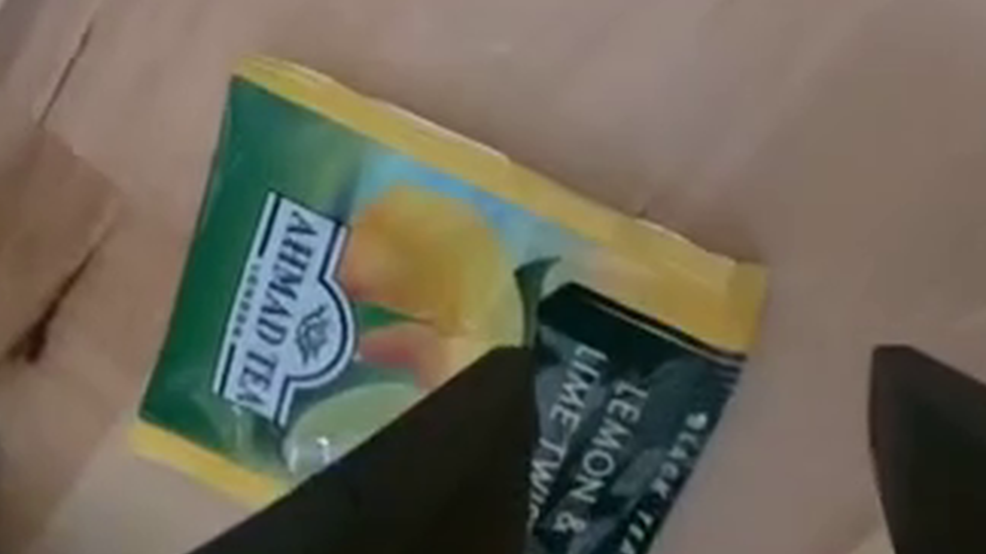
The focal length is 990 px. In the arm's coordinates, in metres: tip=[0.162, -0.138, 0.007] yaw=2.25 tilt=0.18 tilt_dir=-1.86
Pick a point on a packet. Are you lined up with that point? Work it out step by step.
Packet: pixel (397, 257)
Spot straight below the gripper: (710, 339)
Error right in the picture ≈ -0.043 m
Error up in the picture ≈ 0.010 m
Picture right, in the arm's axes = (cos(yaw), sin(yaw)) = (cos(2.25), sin(2.25)) = (-0.628, 0.778)
Picture up, in the arm's axes = (-sin(yaw), cos(yaw)) = (-0.778, -0.628)
Move = error right * picture right + error up * picture up = -0.043 * (-0.628, 0.778) + 0.010 * (-0.778, -0.628) = (0.019, -0.040) m
Target = tip + move = (0.162, -0.138) + (0.019, -0.040) = (0.181, -0.178) m
Length of the move = sqrt(0.019^2 + (-0.040)^2) = 0.044 m
Lined up (within 0.02 m)? 0.044 >= 0.02, so no
